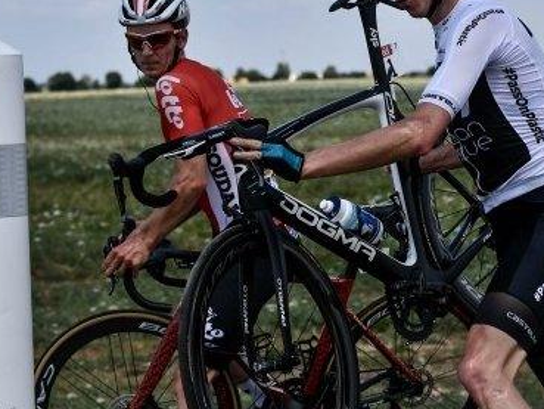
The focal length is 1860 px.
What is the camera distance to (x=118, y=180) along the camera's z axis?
6.82m

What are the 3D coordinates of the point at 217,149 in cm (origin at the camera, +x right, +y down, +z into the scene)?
(-21, -21, 734)

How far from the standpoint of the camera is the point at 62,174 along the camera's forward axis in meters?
31.6

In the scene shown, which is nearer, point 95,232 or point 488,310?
point 488,310

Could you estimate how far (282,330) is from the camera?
6878 millimetres

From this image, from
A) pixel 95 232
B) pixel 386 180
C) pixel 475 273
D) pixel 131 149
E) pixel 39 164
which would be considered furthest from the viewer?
pixel 131 149

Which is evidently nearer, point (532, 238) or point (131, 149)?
point (532, 238)

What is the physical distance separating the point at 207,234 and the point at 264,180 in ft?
53.3

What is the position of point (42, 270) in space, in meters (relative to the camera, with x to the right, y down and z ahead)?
(-2.47, 0.71, 20.09)

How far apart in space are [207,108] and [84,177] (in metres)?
24.3

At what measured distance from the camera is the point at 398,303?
7487 mm

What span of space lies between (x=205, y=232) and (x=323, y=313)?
1603 cm

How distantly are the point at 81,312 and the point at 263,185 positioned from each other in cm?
1081

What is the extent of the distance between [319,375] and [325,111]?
3.42 feet

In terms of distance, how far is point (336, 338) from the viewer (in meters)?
6.71

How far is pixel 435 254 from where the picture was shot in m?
7.43

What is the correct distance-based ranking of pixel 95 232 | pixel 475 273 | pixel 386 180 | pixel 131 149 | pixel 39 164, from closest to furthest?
pixel 475 273 < pixel 95 232 < pixel 386 180 < pixel 39 164 < pixel 131 149

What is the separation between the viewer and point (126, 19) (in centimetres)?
732

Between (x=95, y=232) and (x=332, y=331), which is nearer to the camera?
(x=332, y=331)

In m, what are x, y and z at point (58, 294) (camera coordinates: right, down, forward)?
(-2.12, 0.89, 18.56)

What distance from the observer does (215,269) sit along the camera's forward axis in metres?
6.73

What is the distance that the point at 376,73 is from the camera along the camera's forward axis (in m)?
7.43

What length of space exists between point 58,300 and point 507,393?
12.2 metres
